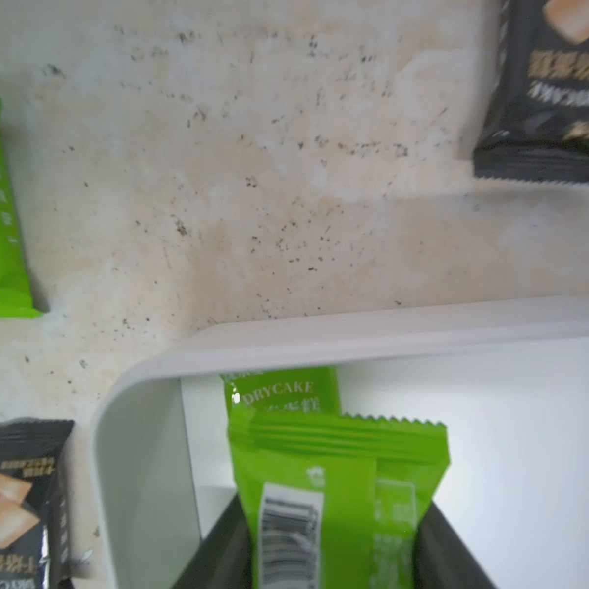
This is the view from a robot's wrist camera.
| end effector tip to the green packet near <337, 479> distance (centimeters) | 3.2 |
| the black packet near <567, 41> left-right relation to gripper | right |
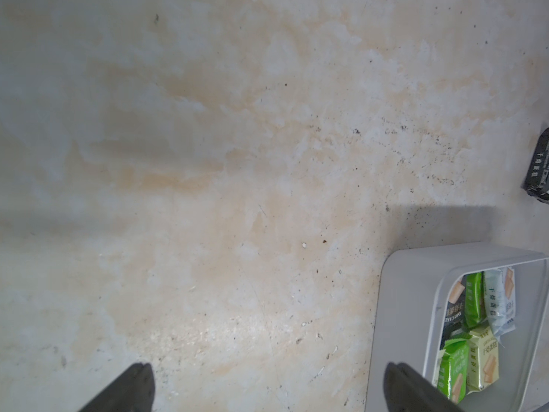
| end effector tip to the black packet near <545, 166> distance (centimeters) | 42.0 |
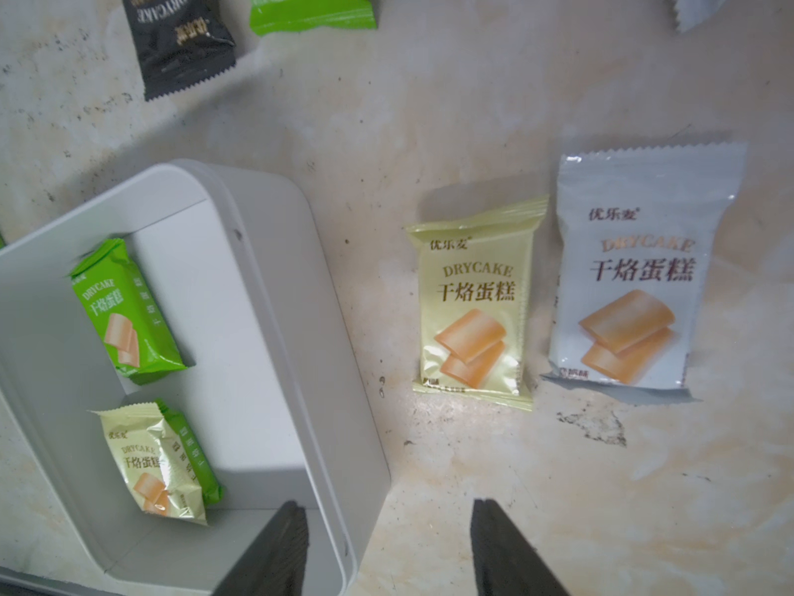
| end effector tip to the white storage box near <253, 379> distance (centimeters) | 13.3 |
